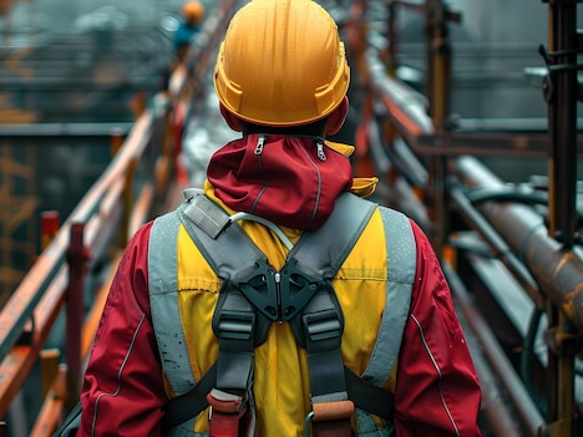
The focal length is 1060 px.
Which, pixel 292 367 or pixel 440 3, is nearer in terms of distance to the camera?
pixel 292 367

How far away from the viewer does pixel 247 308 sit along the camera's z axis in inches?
85.8

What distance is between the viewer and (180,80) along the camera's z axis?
10719 mm

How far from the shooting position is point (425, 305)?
7.30ft

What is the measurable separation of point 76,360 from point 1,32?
603 inches

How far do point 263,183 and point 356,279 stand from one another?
0.28 meters

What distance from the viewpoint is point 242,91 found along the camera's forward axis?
7.55ft

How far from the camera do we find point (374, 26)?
41.6 feet

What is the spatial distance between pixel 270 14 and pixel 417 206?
16.7ft

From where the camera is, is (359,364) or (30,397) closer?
(359,364)

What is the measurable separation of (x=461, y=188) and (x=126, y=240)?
2140 mm

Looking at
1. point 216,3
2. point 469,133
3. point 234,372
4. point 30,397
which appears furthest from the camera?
point 216,3

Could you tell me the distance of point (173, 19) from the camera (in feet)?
84.2

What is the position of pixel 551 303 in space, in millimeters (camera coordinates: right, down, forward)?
(894, 292, 3669)

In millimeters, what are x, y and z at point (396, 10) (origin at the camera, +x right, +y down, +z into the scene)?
(958, -1895, 9660)

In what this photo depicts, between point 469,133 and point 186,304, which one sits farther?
point 469,133

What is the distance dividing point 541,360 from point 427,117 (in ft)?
8.44

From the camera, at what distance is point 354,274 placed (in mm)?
2230

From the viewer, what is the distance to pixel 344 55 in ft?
8.07

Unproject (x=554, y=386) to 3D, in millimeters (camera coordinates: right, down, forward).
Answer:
(892, 570, 3608)

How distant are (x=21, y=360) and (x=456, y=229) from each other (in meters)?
3.26

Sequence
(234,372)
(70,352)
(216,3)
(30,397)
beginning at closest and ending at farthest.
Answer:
(234,372) → (70,352) → (30,397) → (216,3)

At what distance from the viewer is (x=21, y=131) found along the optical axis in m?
9.55
